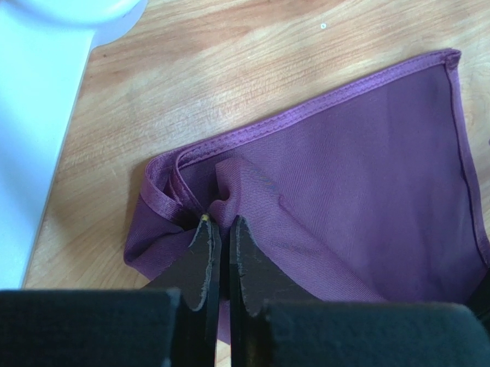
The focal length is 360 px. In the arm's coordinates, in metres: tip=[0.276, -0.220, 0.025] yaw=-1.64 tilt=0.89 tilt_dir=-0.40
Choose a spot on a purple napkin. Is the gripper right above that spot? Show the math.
Purple napkin: pixel (345, 175)
Going straight down, the gripper lands at: (212, 219)
Offset right in the picture: about 0.077 m
Offset up in the picture: about 0.020 m
Picture right, in the arm's axes = (cos(yaw), sin(yaw)) = (cos(-1.64), sin(-1.64)) = (-0.069, -0.998)
Picture up, in the arm's axes = (-sin(yaw), cos(yaw)) = (0.998, -0.069)
Move = offset right * picture right + offset up * picture up = 0.077 * (-0.069, -0.998) + 0.020 * (0.998, -0.069) = (0.015, -0.078) m
New position = tip + move = (0.276, -0.220) + (0.015, -0.078) = (0.291, -0.298) m
Distance to move = sqrt(0.015^2 + (-0.078)^2) = 0.079 m
Lined up (within 0.02 m)? 0.079 >= 0.02, so no
